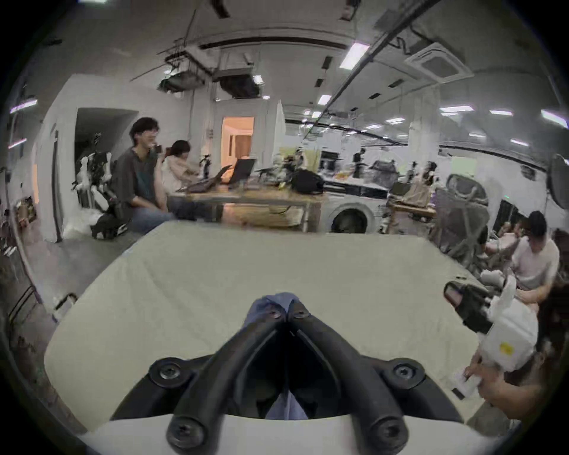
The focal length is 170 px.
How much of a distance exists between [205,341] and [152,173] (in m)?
1.336

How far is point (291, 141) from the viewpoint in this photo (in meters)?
7.321

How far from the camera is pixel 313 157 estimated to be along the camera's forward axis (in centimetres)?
697.2

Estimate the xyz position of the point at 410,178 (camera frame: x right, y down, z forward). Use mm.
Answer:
(3965, -1574, 4215)

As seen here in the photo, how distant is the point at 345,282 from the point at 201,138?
5.981 metres

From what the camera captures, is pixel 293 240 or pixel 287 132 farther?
pixel 287 132

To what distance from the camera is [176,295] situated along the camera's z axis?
44.4 cm

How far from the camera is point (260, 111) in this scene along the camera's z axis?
16.312ft

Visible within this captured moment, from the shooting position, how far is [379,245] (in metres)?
0.914

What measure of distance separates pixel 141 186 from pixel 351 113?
9.068m

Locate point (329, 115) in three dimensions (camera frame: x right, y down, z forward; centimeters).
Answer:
(213.0, -539.0, 678.4)

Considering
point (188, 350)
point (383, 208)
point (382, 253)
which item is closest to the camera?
point (188, 350)

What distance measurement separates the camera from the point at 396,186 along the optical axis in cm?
154.1

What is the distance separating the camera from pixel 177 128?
4111 mm

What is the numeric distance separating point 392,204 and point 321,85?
821.1 centimetres

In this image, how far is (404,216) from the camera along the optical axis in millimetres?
3696

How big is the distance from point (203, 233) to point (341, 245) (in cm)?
76.3

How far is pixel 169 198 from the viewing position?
1.221m

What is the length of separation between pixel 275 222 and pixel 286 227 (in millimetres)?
124

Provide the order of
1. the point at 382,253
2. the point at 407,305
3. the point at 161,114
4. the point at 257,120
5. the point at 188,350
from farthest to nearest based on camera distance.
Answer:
1. the point at 257,120
2. the point at 161,114
3. the point at 382,253
4. the point at 407,305
5. the point at 188,350

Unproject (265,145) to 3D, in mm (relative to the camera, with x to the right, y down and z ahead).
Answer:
(-675, -2926, 5506)

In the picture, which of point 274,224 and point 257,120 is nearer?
point 274,224

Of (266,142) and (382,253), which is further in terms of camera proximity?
(266,142)
